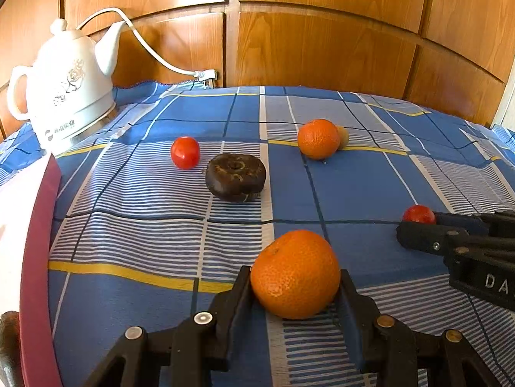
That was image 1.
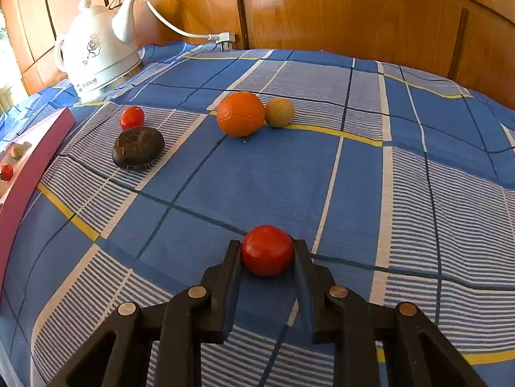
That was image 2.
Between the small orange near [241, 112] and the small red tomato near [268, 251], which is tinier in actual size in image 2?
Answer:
The small red tomato
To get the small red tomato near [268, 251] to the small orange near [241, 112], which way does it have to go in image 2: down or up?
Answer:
Up
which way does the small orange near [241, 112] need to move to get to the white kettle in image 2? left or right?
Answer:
Left
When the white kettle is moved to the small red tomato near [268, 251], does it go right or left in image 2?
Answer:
Right
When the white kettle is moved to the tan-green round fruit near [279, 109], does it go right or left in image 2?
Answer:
Right
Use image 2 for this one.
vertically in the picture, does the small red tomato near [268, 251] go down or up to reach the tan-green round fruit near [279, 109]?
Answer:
Up
